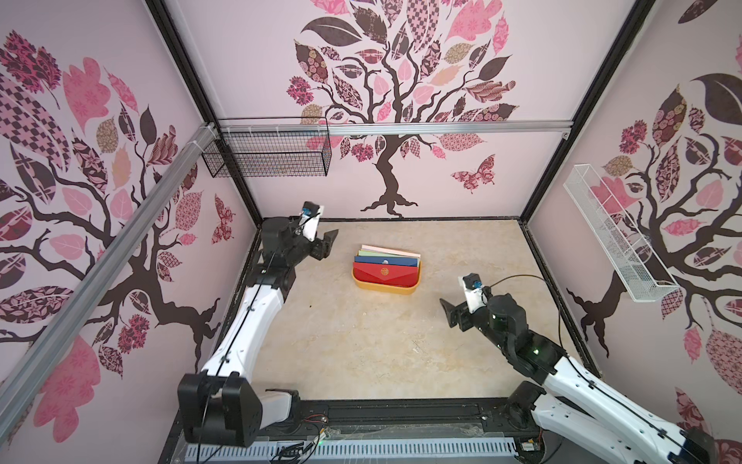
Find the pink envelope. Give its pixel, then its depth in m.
(377, 249), 1.048 m
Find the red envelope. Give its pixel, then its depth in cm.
(378, 273), 94.8 cm
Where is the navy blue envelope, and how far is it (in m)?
(399, 261), 0.985 m
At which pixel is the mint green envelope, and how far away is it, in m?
(362, 253), 1.026 m
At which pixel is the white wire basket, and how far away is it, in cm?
(631, 260), 76.0 cm
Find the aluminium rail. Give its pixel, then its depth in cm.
(75, 314), 48.6 cm
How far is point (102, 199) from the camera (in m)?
0.567
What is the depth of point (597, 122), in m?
0.884
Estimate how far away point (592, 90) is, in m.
0.846
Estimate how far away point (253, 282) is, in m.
0.548
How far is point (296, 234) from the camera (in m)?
0.713
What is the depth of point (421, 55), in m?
0.810
